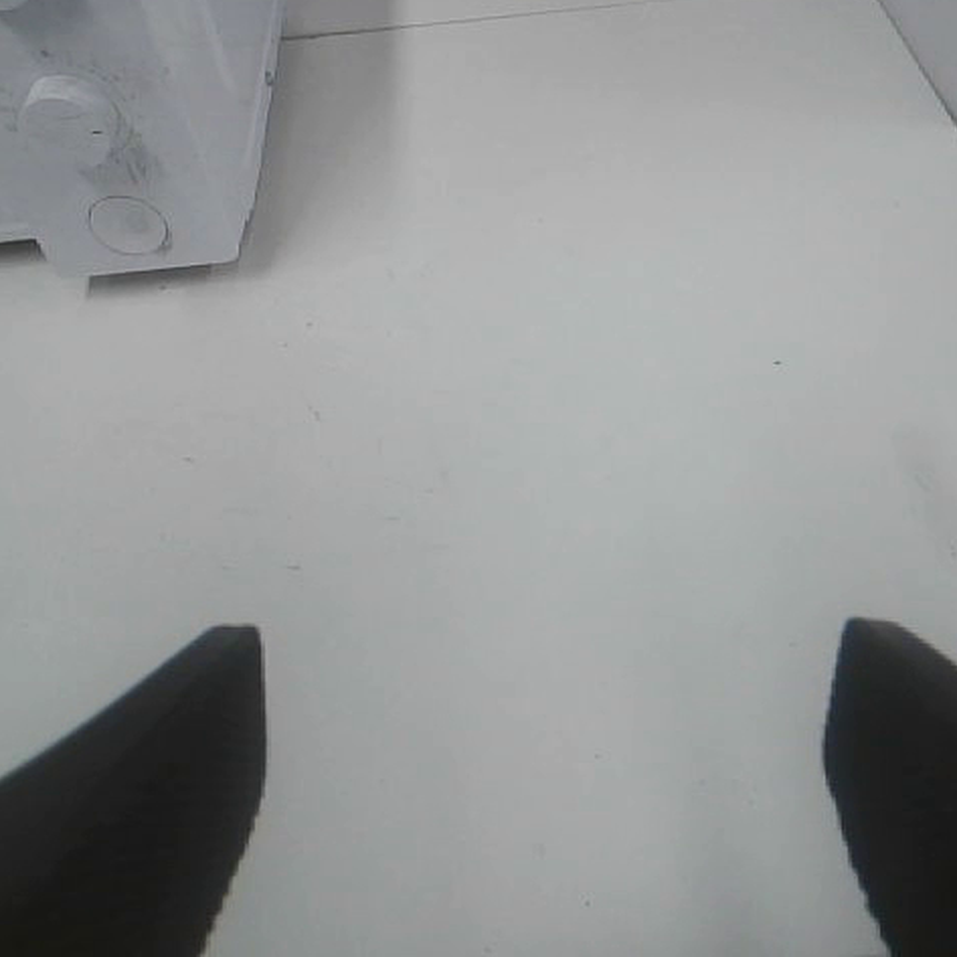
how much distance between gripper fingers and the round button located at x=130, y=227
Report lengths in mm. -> 445 mm
